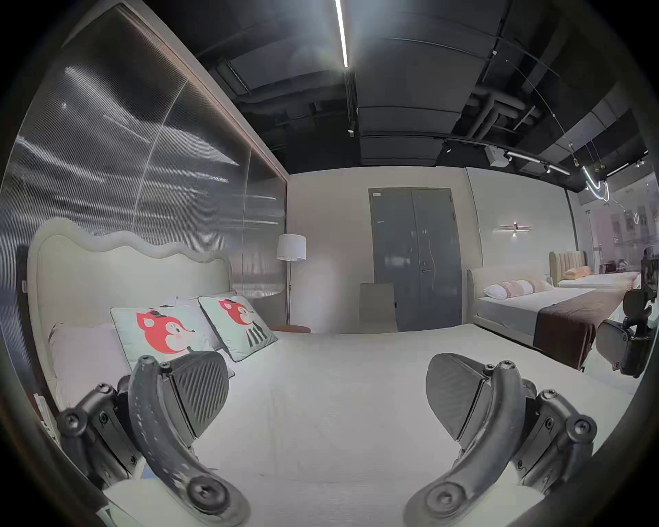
Tell me how far into the scene pixel (368, 421) sits, measured from the camera. I need it in metres. Roughly is fine.
Answer:
About 0.4 meters.
what is distance between pixel (262, 248) and pixel (368, 421)
I need it in metres. Roughly is fine.
Answer:
I'd say 2.2 meters.
Straight-line distance, pixel (334, 306) to pixel (314, 196), in metres? Roughly is fine.
Answer:
Straight line: 1.8 meters.
camera to pixel (314, 196) distance pls
I need it in metres. Roughly is fine.
Answer:
The depth is 3.1 meters.
Which is closer to where the photo was taken from, pixel (315, 162) or pixel (262, 248)?
Answer:
It's pixel (262, 248).
How far from pixel (315, 162) is pixel (300, 137), in metres? Roughly is fine.
Answer:
That's roughly 0.8 meters.
In this picture, how far from the camera is pixel (334, 306), in metres? Roughly is fine.
Answer:
Depth: 2.9 meters.
How far off is pixel (300, 137) from whoever took this picture, in metres? Roughly is fine.
Answer:
Around 3.3 meters.
